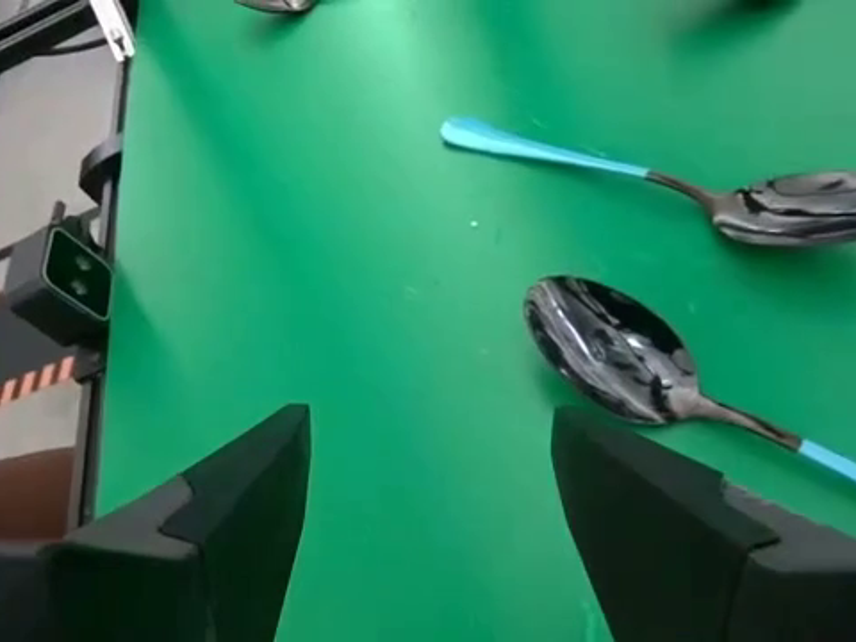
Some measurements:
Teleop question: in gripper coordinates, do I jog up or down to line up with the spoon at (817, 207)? To aim directly at the spoon at (817, 207), the end effector must shift, in its own frame, up.
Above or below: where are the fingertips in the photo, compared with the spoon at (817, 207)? The fingertips appear below the spoon at (817, 207) in the photo.
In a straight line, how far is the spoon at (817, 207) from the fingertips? Straight-line range from the fingertips to the spoon at (817, 207): 17.3 cm.
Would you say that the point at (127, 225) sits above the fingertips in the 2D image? Yes.
